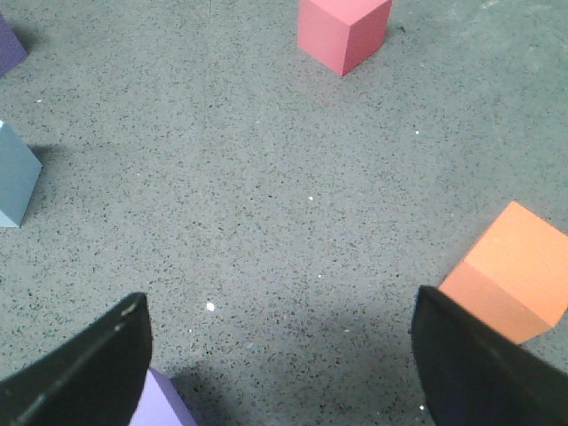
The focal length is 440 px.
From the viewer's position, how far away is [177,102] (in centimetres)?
41.6

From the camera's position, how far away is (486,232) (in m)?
0.282

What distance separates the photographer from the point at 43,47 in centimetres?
45.1

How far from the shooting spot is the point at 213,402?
288 mm

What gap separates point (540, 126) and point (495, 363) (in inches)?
15.53

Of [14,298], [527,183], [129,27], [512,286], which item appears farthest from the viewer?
[129,27]

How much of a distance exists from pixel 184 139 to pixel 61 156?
0.106 meters

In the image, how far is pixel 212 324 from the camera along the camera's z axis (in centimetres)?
31.3

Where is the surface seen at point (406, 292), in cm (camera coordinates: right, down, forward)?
(9.3, 6.7, 32.6)

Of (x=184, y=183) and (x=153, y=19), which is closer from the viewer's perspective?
(x=184, y=183)

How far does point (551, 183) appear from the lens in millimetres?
374

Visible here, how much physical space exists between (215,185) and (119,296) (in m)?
0.115

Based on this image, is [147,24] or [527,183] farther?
[147,24]

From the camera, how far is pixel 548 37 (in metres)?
0.464

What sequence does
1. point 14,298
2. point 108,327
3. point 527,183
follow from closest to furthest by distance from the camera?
1. point 108,327
2. point 14,298
3. point 527,183

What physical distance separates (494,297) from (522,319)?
1.9 centimetres

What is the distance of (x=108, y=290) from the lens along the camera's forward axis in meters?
0.325

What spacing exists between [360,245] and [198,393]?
0.159m

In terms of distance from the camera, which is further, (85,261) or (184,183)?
(184,183)

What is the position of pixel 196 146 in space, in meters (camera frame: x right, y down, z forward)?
(-0.076, -0.050, 0.390)

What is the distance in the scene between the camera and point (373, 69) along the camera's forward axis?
1.441ft

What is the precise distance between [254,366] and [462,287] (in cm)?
15.0

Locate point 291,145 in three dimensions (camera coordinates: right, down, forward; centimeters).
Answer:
(0.9, -5.1, 39.2)
